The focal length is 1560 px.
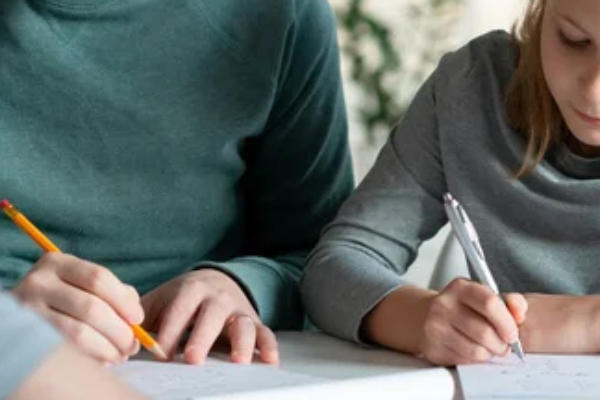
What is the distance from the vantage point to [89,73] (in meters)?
1.77

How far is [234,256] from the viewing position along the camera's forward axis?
1.89 metres

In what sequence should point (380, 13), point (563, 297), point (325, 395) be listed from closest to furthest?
point (325, 395), point (563, 297), point (380, 13)

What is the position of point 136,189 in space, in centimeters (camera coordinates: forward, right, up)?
(180, -19, 1)

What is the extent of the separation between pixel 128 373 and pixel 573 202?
593 mm

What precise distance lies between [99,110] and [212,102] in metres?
0.14

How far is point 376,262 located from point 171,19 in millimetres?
373

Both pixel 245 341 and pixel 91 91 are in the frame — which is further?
pixel 91 91

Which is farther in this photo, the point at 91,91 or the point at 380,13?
the point at 380,13

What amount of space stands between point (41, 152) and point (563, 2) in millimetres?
603

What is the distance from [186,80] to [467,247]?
0.45 m

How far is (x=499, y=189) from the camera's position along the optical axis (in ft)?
5.85

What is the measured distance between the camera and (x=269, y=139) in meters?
1.87

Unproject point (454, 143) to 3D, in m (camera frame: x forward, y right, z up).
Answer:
(1.81, 0.18, 0.07)

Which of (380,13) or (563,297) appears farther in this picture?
(380,13)

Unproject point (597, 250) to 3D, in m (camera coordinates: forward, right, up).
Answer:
(1.74, 0.33, -0.06)

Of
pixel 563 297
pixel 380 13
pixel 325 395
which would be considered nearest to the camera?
pixel 325 395

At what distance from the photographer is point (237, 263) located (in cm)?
170

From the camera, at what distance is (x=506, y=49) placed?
6.07 feet

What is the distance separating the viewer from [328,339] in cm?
164

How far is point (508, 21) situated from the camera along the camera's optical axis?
13.1ft

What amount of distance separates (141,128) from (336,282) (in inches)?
12.2

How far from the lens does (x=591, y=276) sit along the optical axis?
5.71 ft
